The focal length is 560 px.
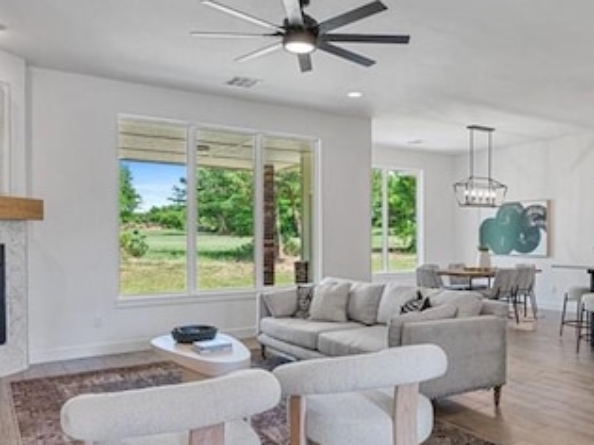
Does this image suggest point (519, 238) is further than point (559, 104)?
Yes

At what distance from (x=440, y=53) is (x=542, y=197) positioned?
5437 mm

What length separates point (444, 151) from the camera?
11131 mm

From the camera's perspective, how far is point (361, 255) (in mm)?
7949

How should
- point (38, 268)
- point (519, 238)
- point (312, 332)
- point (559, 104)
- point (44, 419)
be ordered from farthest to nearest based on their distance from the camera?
point (519, 238) > point (559, 104) > point (38, 268) > point (312, 332) > point (44, 419)

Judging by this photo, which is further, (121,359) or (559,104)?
(559,104)

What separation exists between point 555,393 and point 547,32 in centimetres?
295

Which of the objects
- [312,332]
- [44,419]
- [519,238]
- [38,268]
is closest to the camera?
[44,419]

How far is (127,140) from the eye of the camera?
251 inches

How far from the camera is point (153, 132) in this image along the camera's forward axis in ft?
21.5

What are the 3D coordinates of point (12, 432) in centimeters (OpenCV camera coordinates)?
(-188, 140, 377)

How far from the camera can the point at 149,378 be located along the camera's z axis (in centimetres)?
505

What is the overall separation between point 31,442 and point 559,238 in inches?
334

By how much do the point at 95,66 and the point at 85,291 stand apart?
230 cm

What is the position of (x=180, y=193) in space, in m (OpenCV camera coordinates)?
(-1.36, -0.33, 6.67)

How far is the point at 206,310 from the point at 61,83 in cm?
291

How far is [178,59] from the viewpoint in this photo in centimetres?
543

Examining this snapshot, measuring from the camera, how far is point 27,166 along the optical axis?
567 centimetres

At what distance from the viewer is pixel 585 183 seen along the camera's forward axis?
8858mm

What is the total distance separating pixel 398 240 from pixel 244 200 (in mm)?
4594

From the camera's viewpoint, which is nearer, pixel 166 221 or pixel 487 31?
pixel 487 31

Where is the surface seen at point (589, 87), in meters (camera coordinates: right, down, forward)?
(3.27, -1.50, 6.18)

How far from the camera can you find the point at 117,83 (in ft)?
20.4
